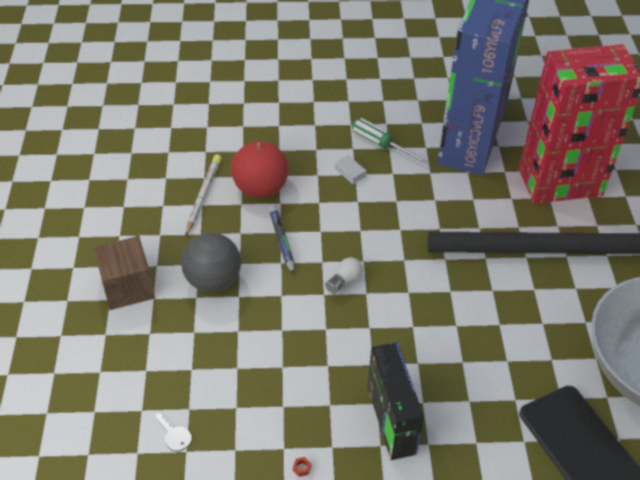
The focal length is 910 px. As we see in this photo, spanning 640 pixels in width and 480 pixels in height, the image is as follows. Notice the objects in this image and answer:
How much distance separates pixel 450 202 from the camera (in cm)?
112.1

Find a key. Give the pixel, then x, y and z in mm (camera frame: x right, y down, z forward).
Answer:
[175, 436], at (-143, 195, 899)

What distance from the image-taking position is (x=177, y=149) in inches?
46.41

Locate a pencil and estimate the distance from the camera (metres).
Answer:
[203, 193], 1.114 metres

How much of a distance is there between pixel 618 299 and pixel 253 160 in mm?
441

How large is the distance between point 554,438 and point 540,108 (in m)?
0.387

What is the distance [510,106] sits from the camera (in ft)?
4.079

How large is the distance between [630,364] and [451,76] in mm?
380

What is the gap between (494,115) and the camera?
1.078 metres

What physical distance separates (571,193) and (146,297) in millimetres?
528

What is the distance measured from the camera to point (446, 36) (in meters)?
1.347

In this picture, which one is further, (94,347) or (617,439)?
(94,347)

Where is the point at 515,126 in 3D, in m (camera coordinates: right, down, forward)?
(0.262, -0.152, 1.216)

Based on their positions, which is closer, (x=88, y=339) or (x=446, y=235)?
(x=88, y=339)

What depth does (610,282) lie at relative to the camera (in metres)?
1.040

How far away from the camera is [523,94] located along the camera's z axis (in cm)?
126.1

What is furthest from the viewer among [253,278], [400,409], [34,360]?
[253,278]

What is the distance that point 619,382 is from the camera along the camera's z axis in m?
0.882

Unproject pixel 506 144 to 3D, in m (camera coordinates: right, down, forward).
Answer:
(0.245, -0.125, 1.192)
